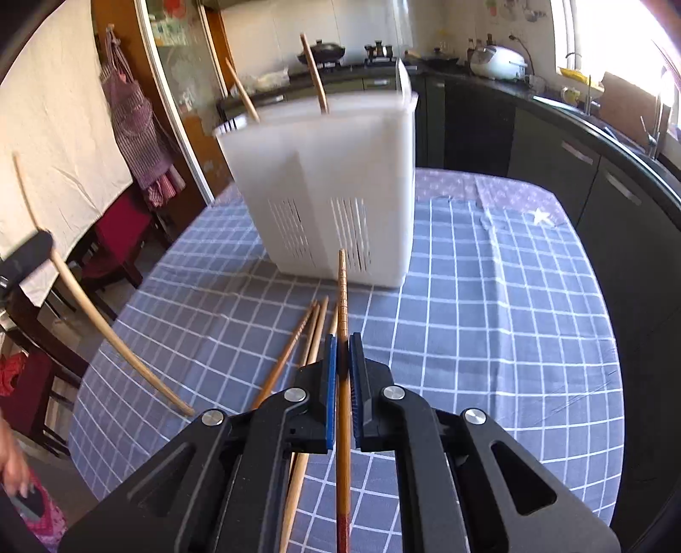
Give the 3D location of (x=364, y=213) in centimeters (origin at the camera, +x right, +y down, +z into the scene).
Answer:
(1.8, -4.7, 17.7)

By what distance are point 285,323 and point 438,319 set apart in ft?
0.435

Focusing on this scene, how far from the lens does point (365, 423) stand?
0.230 feet

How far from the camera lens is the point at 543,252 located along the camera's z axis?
9.05 inches

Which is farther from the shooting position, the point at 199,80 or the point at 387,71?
the point at 387,71

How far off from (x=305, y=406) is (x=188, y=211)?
4.736 ft

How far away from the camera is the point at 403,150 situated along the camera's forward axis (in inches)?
5.29

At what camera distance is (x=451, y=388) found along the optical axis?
0.166 meters

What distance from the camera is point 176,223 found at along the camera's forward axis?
1280mm

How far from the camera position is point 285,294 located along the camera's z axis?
0.252 metres

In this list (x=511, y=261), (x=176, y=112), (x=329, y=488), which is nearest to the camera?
(x=329, y=488)

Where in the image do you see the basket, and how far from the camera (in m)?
(324, 170), 0.158 m

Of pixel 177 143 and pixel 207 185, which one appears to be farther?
pixel 207 185

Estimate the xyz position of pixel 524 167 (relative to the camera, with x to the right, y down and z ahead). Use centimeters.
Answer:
(66.0, -40.1, 69.3)

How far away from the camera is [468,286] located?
0.726 feet

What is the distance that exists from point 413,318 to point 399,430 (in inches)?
6.00

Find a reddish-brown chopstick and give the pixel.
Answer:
[343, 298]

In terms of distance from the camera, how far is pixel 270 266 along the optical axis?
0.281 metres

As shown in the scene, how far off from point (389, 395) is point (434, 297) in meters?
0.160
